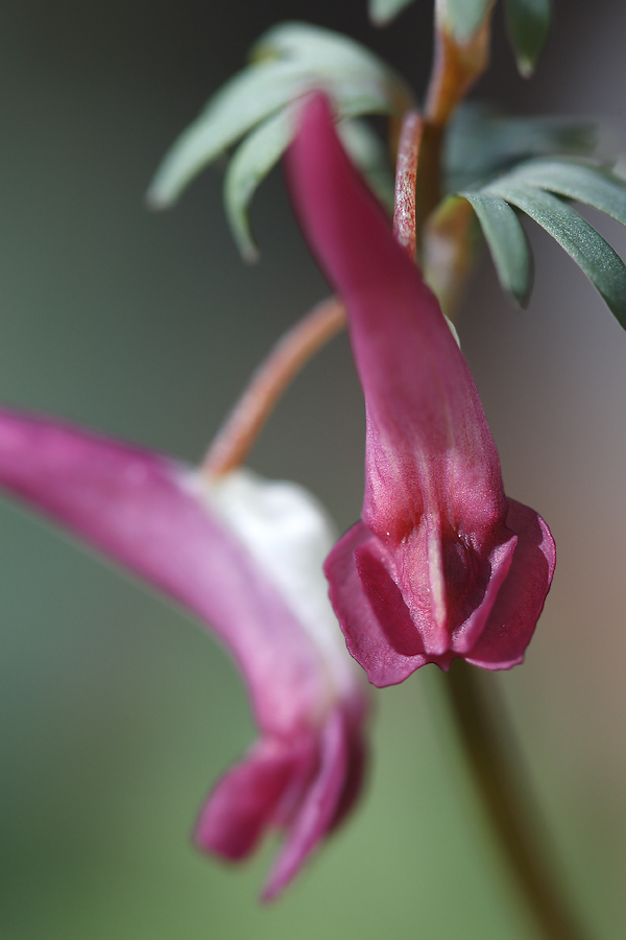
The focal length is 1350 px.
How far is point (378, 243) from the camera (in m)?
0.04
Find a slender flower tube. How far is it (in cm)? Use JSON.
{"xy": [414, 455], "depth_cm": 4.1}
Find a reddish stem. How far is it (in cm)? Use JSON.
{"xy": [407, 181], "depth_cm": 4.2}
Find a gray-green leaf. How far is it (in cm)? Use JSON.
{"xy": [225, 124], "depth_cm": 5.2}
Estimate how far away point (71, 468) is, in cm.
5.6
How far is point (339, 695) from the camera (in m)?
0.06
